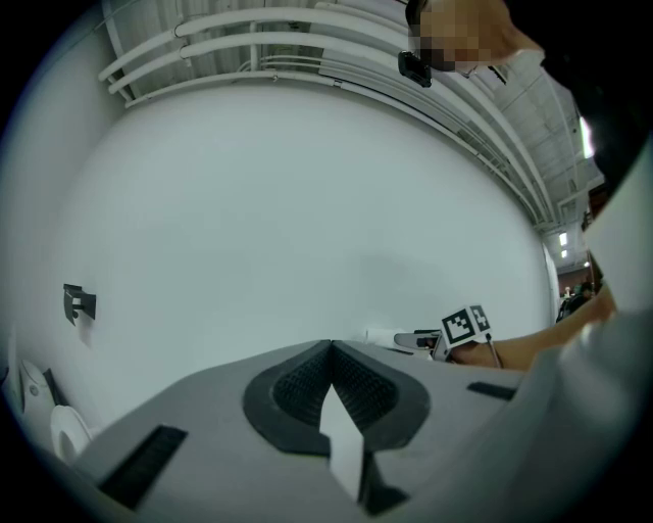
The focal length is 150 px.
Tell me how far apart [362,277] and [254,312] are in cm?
31.0

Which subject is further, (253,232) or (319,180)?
(319,180)

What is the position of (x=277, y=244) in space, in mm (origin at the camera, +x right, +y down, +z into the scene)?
(-139, -48, 411)

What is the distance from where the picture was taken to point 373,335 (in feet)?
1.24

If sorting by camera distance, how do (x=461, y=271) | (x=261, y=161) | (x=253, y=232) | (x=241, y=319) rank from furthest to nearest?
(x=461, y=271) → (x=261, y=161) → (x=253, y=232) → (x=241, y=319)

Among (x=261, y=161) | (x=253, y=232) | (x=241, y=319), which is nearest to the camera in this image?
(x=241, y=319)

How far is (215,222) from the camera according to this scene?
38.8 cm

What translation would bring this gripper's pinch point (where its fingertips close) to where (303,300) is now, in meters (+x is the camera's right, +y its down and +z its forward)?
(-0.070, 0.048, 0.281)

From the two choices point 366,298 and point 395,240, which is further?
point 395,240

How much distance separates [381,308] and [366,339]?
102 millimetres

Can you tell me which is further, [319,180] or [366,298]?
[319,180]

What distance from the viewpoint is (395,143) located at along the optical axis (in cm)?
66.9

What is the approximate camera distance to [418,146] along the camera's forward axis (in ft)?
2.38

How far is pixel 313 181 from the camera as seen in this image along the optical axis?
0.49 m

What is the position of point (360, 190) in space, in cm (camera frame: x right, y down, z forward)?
(12.0, -25.8, 52.0)

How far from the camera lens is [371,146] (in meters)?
0.61

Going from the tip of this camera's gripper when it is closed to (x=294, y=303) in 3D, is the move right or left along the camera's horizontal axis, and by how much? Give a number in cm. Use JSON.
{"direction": "left", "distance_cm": 9.3}

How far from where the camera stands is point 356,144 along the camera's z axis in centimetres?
59.2

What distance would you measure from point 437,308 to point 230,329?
2.151ft

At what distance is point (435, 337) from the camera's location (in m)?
0.26

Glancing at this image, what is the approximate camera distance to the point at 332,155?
539 millimetres

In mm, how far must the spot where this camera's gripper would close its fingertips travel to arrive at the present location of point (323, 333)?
302

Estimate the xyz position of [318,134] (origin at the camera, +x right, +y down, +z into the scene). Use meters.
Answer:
(-0.038, -0.561, 0.562)

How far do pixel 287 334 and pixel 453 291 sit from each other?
627 millimetres

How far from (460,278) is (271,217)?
0.77m

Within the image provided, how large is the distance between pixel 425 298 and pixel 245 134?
952 millimetres

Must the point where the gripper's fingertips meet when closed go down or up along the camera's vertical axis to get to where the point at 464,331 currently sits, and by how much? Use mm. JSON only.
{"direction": "down", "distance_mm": 69}
